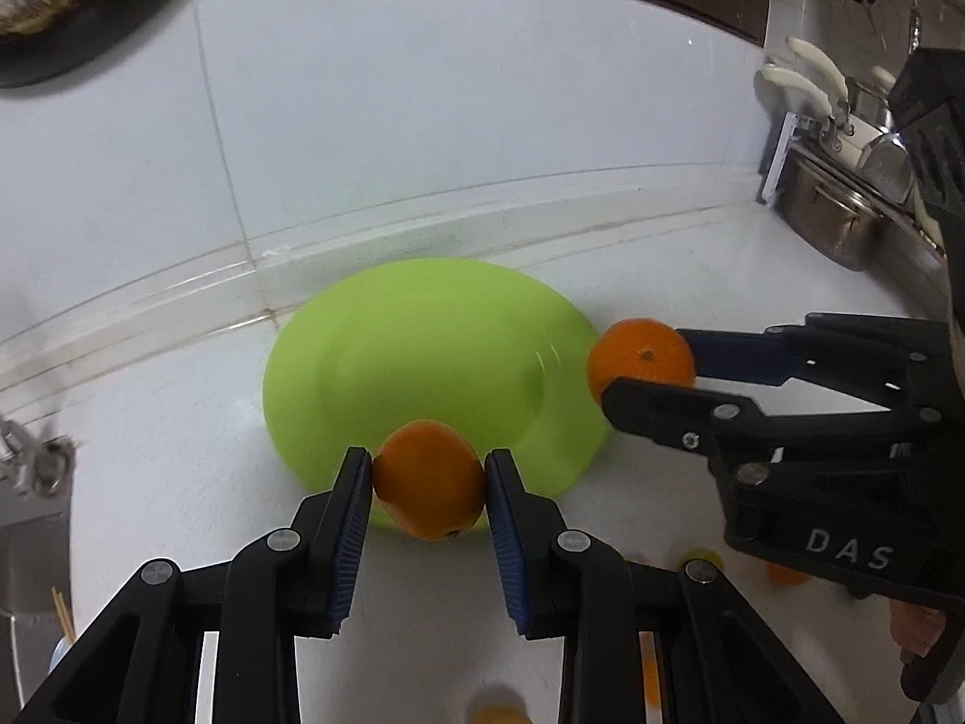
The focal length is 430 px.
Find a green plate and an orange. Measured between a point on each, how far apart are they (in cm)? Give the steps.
Green plate: at (477, 347), depth ≈ 29.0 cm
Orange: at (426, 475), depth ≈ 10.6 cm
Gap across the image ≈ 4.7 cm
Depth gap = 29.0 - 10.6 = 18.4 cm
Distance = √(gap across the image² + depth gap²) = √(4.7² + 18.4²) = 19.0 cm
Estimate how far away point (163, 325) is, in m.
0.29
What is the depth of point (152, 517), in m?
0.21
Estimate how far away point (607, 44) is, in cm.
28.2
